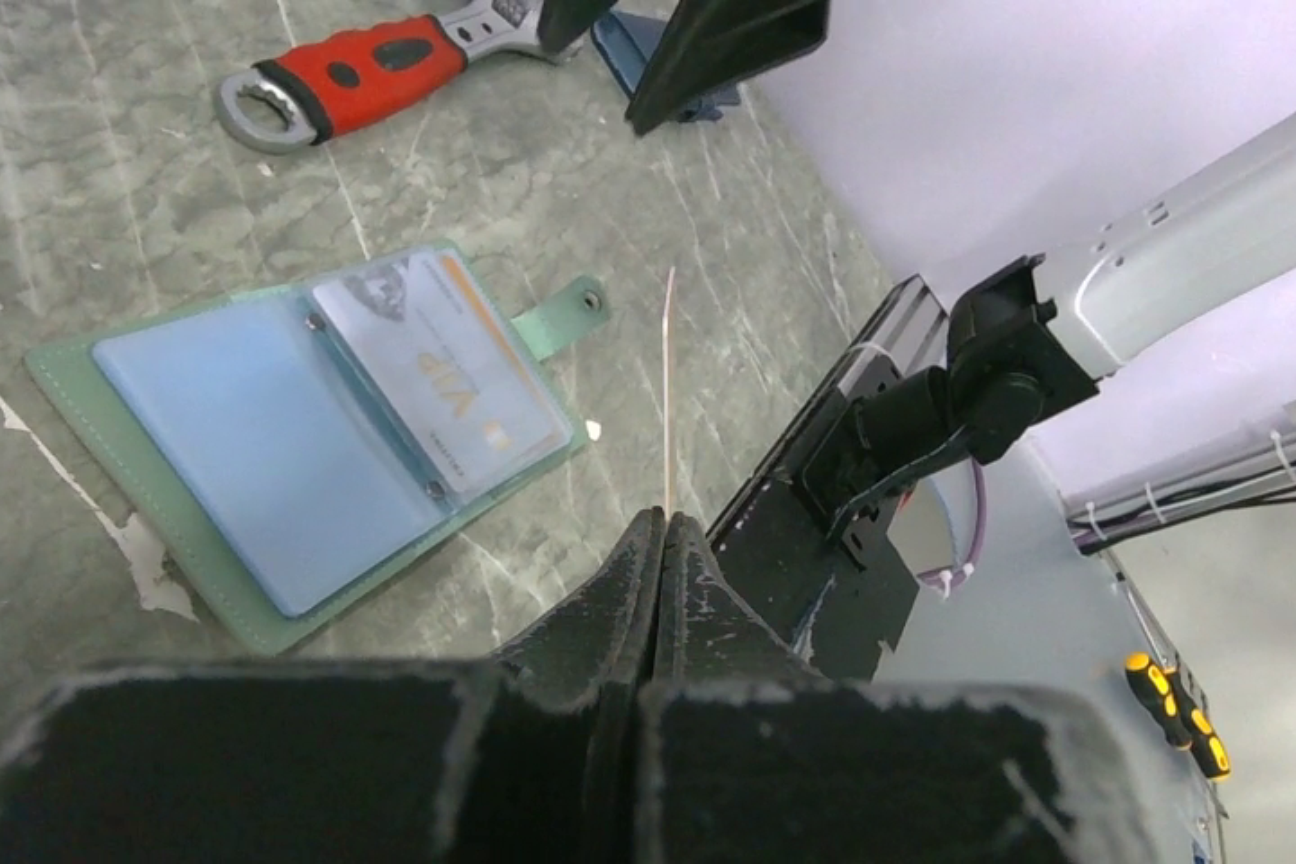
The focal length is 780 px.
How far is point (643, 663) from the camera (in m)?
0.08
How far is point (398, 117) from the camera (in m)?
0.34
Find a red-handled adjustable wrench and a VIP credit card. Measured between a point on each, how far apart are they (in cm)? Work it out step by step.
Red-handled adjustable wrench: pixel (348, 80), depth ≈ 31.2 cm
VIP credit card: pixel (405, 310), depth ≈ 28.4 cm
Gap in the image plane ≈ 10.4 cm
Depth gap = 31.2 - 28.4 = 2.8 cm
Straight-line distance = √(gap in the image plane² + depth gap²) = √(10.4² + 2.8²) = 10.8 cm
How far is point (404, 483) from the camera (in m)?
0.26
